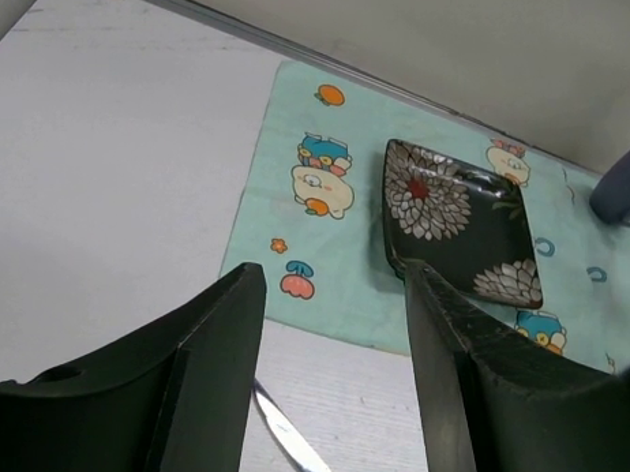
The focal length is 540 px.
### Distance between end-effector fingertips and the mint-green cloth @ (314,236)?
About 388 mm

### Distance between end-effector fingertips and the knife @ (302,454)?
About 314 mm

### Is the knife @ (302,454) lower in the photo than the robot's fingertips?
Yes

